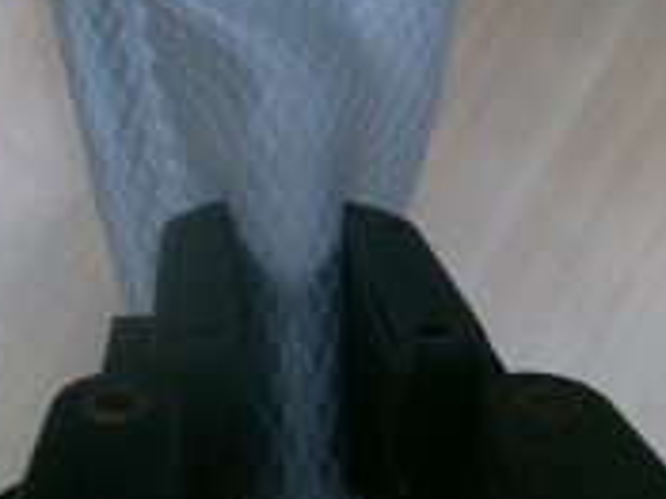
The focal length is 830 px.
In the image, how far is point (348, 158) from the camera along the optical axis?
0.100m

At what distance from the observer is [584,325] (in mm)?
139

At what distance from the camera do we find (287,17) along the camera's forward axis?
93 millimetres

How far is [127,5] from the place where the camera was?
0.098m

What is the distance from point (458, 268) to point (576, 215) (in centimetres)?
2.3

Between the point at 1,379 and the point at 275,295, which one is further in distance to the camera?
the point at 1,379

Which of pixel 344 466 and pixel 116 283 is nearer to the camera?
pixel 344 466

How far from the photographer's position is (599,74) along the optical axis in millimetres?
145

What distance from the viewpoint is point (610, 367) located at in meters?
0.140

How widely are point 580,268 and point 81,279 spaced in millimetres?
79

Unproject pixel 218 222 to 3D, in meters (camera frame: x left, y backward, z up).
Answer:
(0.013, -0.090, 0.003)

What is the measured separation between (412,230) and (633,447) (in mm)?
33

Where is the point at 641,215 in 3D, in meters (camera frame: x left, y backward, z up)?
(-0.050, -0.145, 0.006)

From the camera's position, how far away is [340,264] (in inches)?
3.65

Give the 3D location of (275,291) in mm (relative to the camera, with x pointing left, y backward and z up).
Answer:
(6, -89, -4)

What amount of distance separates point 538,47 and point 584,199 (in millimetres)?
26

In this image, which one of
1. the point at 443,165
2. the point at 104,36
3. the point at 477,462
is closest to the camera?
the point at 477,462

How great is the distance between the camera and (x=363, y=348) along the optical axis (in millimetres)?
85

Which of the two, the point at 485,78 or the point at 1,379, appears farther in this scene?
the point at 485,78

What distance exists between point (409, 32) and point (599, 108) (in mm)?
52

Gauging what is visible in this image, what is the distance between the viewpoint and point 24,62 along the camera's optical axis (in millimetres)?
115

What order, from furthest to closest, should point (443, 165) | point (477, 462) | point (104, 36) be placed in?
point (443, 165) → point (104, 36) → point (477, 462)
